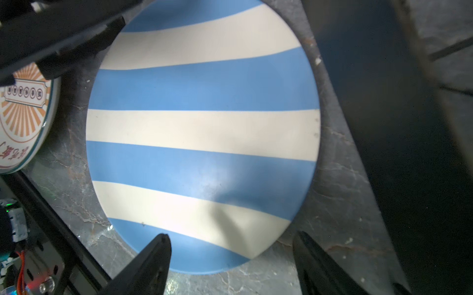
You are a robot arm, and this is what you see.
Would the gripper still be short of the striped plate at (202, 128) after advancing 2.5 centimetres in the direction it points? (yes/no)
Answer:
yes
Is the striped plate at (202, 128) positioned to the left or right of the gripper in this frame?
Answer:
left
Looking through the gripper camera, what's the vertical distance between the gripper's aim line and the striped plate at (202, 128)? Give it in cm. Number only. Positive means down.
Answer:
-4
